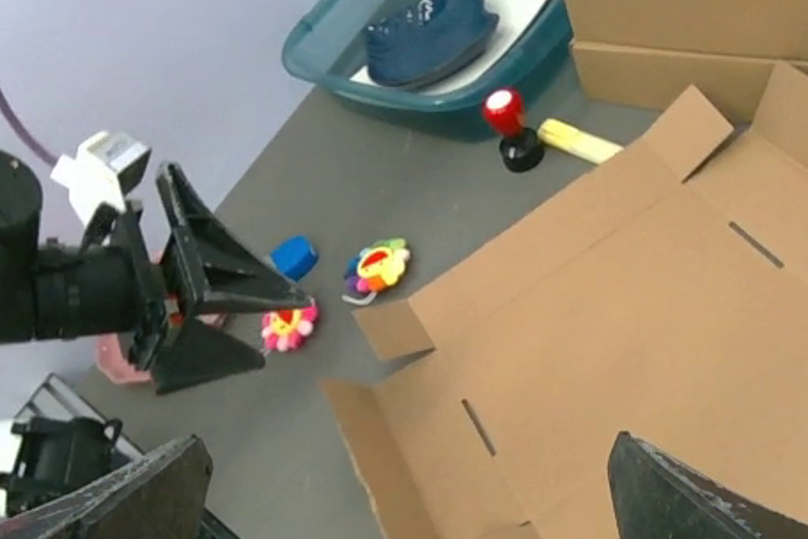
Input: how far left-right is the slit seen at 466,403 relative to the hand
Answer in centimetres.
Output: right 3.9
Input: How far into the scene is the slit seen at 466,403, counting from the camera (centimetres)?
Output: 57.3
